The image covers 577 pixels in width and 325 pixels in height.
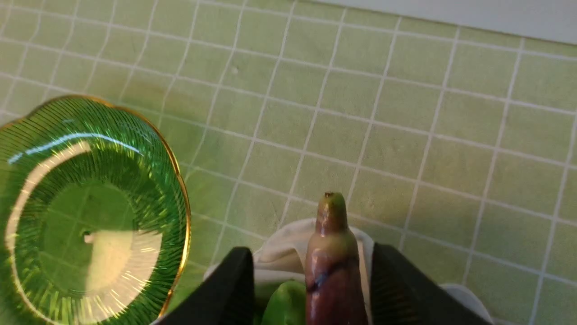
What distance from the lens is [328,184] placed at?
33.7cm

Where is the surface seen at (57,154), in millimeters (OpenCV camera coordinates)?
(-229, -15, 391)

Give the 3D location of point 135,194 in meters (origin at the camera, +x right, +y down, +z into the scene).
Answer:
(-0.147, 0.022, 0.372)

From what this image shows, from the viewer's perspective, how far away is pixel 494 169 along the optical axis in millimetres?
311

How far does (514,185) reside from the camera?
0.306m

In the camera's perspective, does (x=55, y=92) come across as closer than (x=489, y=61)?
No

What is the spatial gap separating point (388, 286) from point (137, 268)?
312 mm

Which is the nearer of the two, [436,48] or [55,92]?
[436,48]

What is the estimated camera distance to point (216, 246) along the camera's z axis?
349mm

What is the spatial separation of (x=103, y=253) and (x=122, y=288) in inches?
1.52

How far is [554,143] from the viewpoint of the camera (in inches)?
12.03

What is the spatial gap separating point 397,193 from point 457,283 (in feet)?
0.256

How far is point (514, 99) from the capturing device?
1.044 feet

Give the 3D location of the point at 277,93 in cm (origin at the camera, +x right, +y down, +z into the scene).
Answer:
(-1.8, -6.8, 36.4)

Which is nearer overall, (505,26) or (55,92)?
(505,26)

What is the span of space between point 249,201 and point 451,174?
165mm

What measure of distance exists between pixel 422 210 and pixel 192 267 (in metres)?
0.197

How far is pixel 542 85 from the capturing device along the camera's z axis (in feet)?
1.036

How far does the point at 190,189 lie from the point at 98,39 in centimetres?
20.4

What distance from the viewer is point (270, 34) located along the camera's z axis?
1.235ft

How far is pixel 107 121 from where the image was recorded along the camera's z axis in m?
0.371
